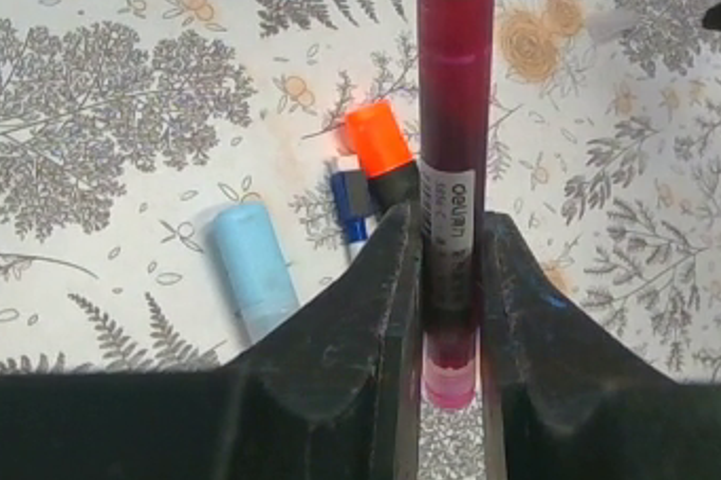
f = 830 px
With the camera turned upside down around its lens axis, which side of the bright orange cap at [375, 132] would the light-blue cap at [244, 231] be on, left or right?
right
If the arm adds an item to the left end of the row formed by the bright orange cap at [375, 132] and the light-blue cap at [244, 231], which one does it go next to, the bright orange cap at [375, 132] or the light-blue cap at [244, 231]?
the light-blue cap
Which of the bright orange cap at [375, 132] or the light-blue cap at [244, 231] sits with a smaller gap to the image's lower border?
the light-blue cap
